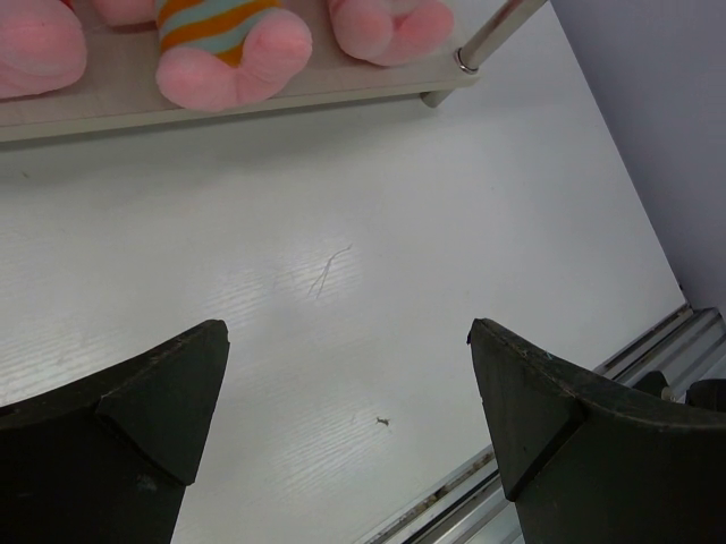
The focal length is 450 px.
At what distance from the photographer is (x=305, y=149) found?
40.9cm

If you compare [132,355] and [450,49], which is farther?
[450,49]

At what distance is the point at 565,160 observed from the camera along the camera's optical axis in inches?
23.26

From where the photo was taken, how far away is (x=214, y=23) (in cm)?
25.4

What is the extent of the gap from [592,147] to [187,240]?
1.855ft

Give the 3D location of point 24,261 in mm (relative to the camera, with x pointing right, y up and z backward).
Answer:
(-225, 11, -289)

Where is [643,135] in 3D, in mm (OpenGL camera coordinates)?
(424, 219, -671)

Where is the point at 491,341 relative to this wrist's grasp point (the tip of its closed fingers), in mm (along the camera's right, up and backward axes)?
(42, -2, 23)

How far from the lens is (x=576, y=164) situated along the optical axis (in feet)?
1.970

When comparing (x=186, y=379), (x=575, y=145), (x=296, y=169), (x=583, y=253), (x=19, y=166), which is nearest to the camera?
(x=186, y=379)

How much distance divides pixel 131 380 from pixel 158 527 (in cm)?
3.7

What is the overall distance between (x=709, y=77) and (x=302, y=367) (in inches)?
25.91

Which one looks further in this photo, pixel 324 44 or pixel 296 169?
pixel 296 169

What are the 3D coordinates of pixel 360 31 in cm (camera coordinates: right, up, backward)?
(-0.4, 18.1, -32.2)

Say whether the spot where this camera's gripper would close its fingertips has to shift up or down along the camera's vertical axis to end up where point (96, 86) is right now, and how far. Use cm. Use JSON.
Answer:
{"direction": "up", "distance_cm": 13.5}

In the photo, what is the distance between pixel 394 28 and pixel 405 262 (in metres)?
0.199

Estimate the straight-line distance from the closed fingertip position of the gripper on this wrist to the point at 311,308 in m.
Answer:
0.228

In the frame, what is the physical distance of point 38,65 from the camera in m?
0.210

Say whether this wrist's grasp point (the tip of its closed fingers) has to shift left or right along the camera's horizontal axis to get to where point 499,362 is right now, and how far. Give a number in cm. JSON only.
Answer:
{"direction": "right", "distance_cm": 4.2}

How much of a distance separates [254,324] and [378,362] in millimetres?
113

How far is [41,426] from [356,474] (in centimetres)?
32.5

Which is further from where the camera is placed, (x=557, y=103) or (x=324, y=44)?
(x=557, y=103)

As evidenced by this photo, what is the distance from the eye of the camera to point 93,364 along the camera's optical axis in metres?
0.293

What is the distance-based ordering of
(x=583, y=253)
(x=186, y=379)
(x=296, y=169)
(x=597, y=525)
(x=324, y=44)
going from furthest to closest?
(x=583, y=253)
(x=296, y=169)
(x=324, y=44)
(x=186, y=379)
(x=597, y=525)

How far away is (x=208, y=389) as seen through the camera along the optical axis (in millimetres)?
132

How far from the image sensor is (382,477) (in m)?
0.367

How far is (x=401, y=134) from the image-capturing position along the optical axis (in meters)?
0.467
